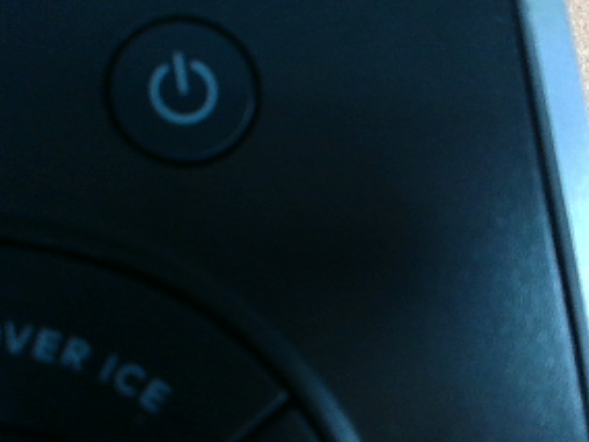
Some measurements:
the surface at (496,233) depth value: 0.055 meters.
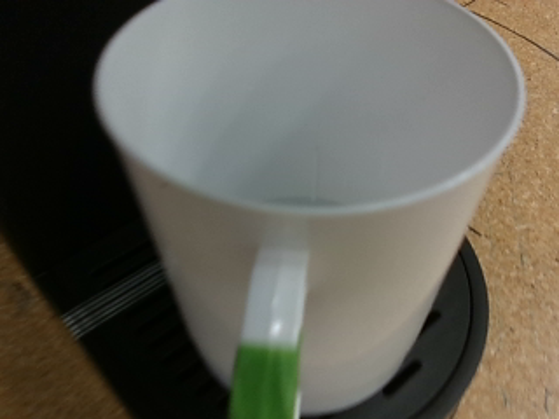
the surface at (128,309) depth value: 0.156 meters.
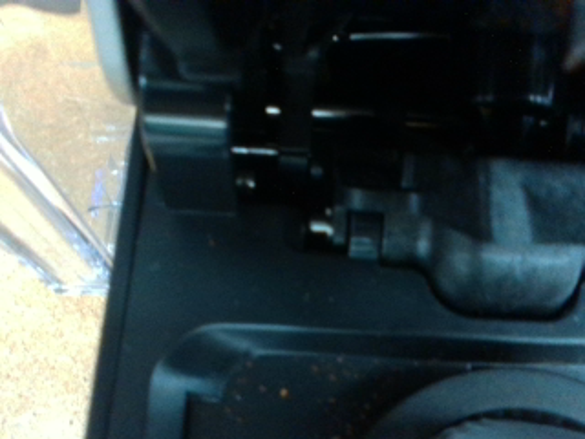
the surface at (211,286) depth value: 0.083 meters.
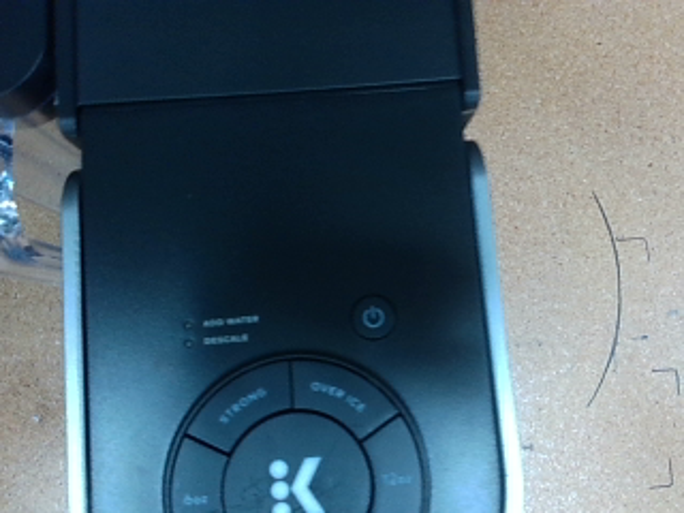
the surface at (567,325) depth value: 0.485 meters.
